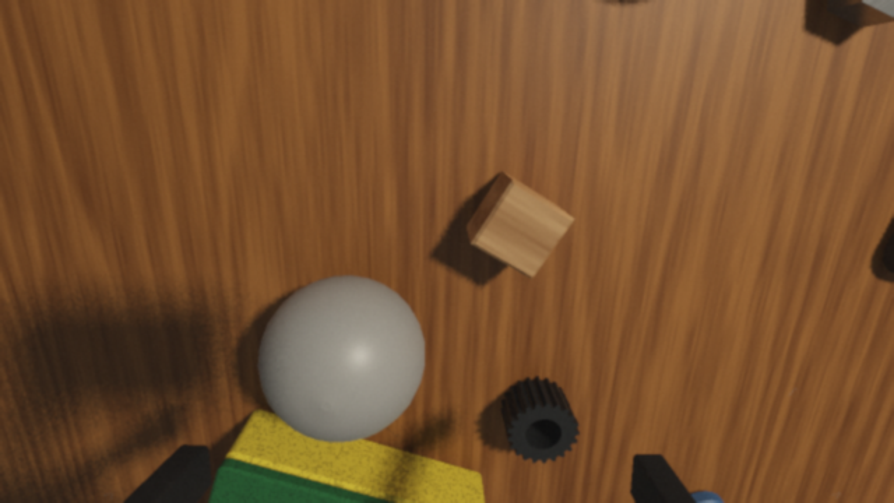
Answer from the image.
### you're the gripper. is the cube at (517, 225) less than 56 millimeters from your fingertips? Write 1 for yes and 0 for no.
0

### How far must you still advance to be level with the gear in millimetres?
62 millimeters

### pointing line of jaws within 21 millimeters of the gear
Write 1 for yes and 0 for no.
0

